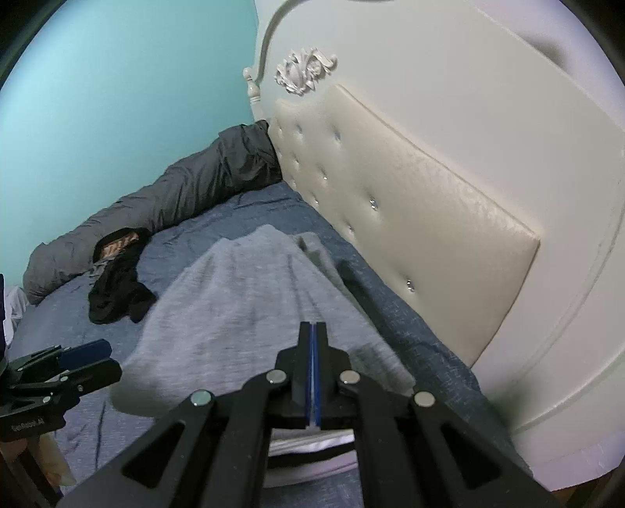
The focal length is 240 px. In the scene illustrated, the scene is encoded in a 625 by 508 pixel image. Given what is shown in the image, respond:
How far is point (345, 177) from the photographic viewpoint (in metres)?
0.408

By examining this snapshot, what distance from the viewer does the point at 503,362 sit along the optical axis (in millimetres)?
204

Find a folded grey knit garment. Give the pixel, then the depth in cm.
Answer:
(241, 297), 20.2 cm

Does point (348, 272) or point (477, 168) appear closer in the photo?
point (477, 168)

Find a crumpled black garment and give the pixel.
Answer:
[116,288]

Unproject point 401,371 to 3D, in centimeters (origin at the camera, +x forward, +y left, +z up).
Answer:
(14.1, -6.0, -7.0)

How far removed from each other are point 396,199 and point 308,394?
27.9 centimetres

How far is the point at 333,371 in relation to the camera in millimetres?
87

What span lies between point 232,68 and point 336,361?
53.06 inches

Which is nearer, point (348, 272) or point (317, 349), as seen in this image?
point (317, 349)

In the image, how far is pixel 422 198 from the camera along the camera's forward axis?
0.799ft

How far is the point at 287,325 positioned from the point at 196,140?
1.221 m

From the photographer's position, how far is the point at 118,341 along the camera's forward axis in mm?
463

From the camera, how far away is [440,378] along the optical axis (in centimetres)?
25.2

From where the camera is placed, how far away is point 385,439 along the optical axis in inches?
2.00

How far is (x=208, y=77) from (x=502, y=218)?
1321 millimetres

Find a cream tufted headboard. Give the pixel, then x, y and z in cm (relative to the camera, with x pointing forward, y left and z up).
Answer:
(410, 195), at (26.2, -12.0, 8.7)

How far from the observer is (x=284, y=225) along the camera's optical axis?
65.5 centimetres

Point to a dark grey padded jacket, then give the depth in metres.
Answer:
[187,187], 0.853 metres

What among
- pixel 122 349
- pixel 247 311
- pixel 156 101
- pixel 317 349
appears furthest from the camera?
pixel 156 101

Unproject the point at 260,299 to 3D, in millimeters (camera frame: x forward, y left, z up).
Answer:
(200, 43, -28)
